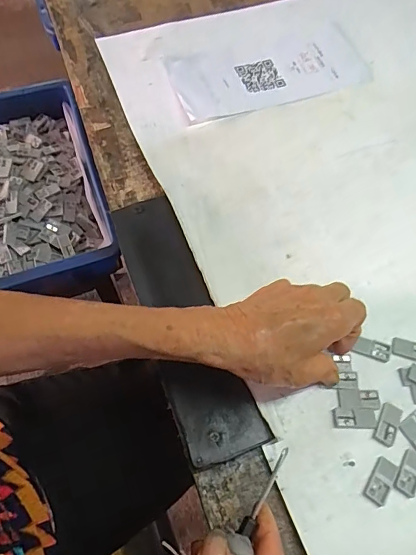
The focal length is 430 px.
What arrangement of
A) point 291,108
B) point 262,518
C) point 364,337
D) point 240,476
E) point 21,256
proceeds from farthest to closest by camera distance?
point 21,256
point 291,108
point 364,337
point 240,476
point 262,518

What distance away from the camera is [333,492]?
278mm

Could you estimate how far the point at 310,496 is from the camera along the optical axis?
276 millimetres

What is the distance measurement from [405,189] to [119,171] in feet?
0.865

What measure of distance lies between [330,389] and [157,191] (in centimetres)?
22.0

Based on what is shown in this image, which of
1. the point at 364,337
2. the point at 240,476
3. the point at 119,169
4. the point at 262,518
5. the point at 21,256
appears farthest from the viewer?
the point at 21,256

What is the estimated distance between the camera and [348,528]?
0.268 meters

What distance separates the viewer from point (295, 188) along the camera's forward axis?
392mm

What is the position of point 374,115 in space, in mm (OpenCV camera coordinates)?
(169, -164, 434)

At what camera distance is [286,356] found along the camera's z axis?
9.73 inches

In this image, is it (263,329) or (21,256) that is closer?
(263,329)

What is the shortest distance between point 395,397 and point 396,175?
0.686ft

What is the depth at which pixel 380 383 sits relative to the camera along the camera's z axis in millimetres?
312

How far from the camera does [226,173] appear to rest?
394 mm

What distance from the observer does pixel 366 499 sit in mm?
275

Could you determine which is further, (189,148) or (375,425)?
(189,148)

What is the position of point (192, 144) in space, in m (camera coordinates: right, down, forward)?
(-0.015, -0.128, 0.411)

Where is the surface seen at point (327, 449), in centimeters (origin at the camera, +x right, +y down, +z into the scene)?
(8.1, 11.7, 29.0)

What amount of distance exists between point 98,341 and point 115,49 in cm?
36.1

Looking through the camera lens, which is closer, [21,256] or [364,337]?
[364,337]

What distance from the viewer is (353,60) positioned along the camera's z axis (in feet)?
1.535

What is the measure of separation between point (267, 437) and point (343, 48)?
0.424m

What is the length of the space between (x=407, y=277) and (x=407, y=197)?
8.4 cm
